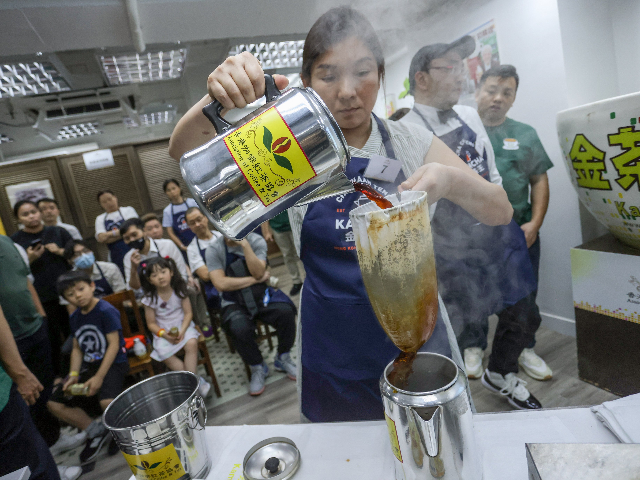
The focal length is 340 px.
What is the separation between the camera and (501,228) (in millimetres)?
1319

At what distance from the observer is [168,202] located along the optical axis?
7080mm

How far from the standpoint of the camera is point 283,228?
4.63m

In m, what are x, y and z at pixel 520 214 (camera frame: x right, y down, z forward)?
(0.95, -0.12, 1.64)

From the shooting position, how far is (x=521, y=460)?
0.74 metres

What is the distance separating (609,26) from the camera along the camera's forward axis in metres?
2.29

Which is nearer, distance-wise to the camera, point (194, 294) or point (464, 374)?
point (464, 374)

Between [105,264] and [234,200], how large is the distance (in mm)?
3710

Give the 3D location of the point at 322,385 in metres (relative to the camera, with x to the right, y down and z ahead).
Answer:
(0.01, 0.48, 1.12)

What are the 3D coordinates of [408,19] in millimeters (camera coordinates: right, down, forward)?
(319, -802, 1247)

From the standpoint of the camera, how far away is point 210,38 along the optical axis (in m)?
2.98

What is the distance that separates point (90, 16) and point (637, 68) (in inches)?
161

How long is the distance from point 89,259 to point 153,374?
1.50 m

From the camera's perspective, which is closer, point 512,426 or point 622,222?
point 512,426

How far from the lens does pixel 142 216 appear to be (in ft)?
18.3

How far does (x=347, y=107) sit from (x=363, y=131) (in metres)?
0.14

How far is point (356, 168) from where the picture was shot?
1057 millimetres

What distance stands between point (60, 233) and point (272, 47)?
312 cm

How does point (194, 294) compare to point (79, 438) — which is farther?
point (194, 294)

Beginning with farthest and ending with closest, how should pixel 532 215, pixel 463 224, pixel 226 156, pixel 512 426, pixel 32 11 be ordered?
pixel 32 11, pixel 532 215, pixel 463 224, pixel 512 426, pixel 226 156

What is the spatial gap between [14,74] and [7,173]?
296 centimetres

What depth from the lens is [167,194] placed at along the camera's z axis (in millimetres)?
4557

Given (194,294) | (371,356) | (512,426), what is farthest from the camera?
(194,294)
